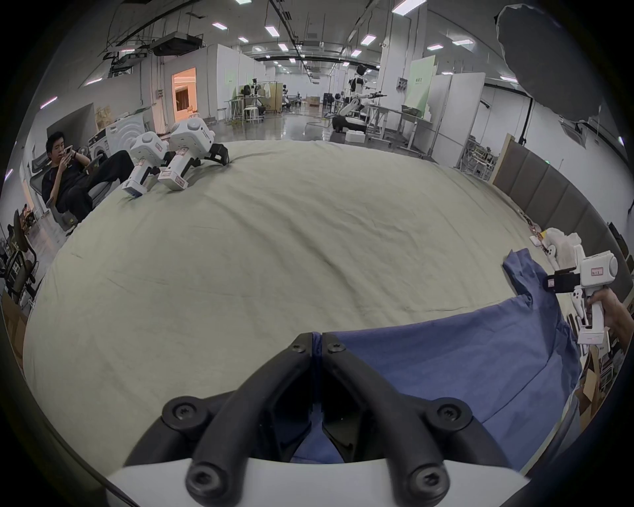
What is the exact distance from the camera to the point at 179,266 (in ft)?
0.72

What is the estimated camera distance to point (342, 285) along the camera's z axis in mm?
226

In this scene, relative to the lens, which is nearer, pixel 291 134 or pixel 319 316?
pixel 319 316

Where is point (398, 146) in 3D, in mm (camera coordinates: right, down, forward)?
(1591, -2111, 3047)

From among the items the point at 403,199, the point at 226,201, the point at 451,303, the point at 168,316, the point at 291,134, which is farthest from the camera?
the point at 291,134

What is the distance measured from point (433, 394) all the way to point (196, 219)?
43.5cm

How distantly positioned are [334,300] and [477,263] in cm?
30.4

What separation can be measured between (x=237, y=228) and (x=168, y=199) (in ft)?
0.84

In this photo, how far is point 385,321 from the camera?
19.6 cm

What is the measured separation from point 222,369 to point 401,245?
0.983 ft

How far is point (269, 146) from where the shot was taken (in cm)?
63.7

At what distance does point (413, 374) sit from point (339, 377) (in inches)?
5.34

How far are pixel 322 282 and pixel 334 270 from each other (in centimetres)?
2.5

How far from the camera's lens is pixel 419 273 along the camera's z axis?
0.821ft

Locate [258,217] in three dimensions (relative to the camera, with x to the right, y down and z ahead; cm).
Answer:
(-10.2, -6.3, 30.7)

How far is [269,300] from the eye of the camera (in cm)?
20.3

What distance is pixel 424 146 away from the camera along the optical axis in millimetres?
2820

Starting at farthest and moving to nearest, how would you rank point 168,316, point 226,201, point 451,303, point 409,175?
point 409,175, point 226,201, point 451,303, point 168,316

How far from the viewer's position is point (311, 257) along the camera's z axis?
0.25 m

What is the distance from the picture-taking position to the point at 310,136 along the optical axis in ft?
9.55

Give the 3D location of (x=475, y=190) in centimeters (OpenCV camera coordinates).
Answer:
(69.8, -28.1, 60.1)

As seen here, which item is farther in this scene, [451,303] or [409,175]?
[409,175]

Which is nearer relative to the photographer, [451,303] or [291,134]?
[451,303]
